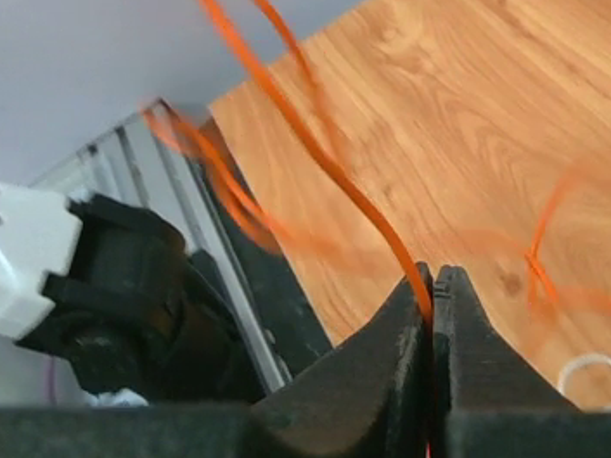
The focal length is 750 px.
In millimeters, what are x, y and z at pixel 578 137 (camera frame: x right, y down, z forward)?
(185, -62, 480)

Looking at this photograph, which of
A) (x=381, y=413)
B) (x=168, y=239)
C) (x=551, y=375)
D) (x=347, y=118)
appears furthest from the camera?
(x=347, y=118)

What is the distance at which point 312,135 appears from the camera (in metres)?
0.61

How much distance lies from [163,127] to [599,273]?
17.20 inches

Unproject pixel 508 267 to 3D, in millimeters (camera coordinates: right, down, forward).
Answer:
(127, 24, 456)

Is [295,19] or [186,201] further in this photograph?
[295,19]

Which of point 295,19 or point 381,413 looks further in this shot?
point 295,19

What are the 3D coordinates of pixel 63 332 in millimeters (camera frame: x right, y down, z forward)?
(-117, 51, 408)

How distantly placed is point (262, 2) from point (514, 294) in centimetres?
37.8

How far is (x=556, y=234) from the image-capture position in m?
0.45

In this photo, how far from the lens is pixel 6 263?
0.39m

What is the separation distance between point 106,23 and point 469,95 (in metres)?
0.33

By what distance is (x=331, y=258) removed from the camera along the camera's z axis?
0.53m

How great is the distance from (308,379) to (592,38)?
50.6cm

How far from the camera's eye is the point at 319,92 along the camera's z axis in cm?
63.9

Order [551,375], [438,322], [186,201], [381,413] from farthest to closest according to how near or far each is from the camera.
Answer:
[186,201]
[551,375]
[438,322]
[381,413]

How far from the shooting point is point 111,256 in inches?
16.43

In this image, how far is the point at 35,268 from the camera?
39.1 cm

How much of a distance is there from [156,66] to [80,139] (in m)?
0.10

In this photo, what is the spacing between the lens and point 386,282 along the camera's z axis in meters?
0.50

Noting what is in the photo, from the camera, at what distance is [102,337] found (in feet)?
1.33

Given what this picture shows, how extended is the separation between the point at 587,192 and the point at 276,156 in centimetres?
26.3

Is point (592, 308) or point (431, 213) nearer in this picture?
point (592, 308)
